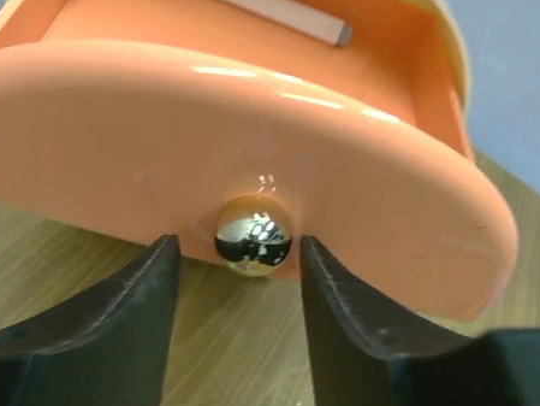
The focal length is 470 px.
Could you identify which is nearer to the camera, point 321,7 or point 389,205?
point 389,205

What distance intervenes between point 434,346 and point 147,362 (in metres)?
0.068

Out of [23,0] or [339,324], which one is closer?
[339,324]

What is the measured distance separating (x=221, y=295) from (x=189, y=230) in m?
0.217

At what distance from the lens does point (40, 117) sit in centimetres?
11.5

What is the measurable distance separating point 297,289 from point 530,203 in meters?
0.371

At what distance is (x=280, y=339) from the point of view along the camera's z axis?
1.146ft

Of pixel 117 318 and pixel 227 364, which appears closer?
pixel 117 318

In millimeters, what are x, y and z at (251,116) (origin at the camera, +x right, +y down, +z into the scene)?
(-4, -21, 111)

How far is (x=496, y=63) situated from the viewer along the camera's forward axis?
58.0 cm

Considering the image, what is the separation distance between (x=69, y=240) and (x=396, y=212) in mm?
267

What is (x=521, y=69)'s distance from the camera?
1.876ft

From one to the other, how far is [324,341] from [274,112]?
53 millimetres

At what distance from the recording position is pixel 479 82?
601 millimetres

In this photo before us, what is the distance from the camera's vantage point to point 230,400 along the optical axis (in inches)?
12.21

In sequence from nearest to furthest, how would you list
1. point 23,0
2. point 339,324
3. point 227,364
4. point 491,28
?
point 339,324 → point 23,0 → point 227,364 → point 491,28

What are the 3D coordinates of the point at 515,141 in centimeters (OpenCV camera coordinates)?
(32.5, -8.1, 62.4)

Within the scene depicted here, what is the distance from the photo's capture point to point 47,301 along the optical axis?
30.1 cm

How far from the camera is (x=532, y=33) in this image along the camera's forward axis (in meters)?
0.545

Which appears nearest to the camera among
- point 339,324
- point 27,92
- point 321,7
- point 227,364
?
point 339,324

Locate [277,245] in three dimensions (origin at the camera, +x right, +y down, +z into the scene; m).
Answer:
(0.002, 0.011, 0.128)

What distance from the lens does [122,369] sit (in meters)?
0.090

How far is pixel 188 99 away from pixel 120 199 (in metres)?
0.043
